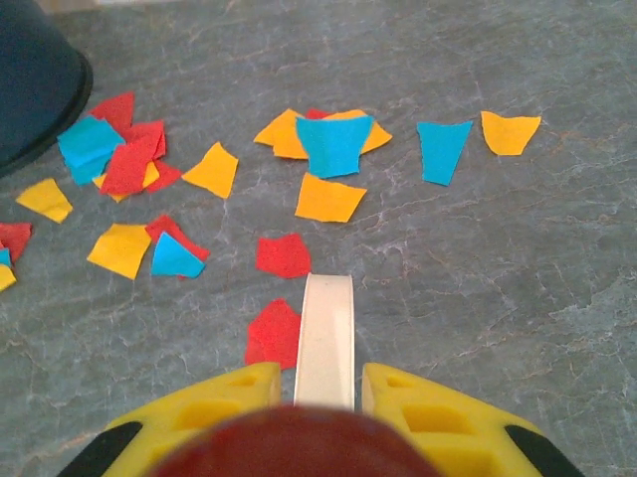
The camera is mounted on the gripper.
Q1. What's the camera depth reading for point (576, 317)?
A1. around 26.0 centimeters

Q2. depth of point (127, 151)
A2. around 38.8 centimeters

Q3. Under 20 centimeters from the camera, point (216, 317)? (yes/no)
A3. no

Q4. Determine whether point (543, 187) or point (469, 99) is closer to the camera.
A4. point (543, 187)

Q5. Where along the depth axis is point (373, 50), counting from the camera?
A5. around 41.5 centimeters

Q6. How much distance lies between point (469, 99) and point (576, 317), point to point?
A6. around 21.3 centimeters

Q7. How far off is point (172, 138) from point (127, 151)?
A7. around 4.6 centimeters

Q8. Tell me the distance from the viewpoint to point (172, 138).
A8. around 39.4 centimeters

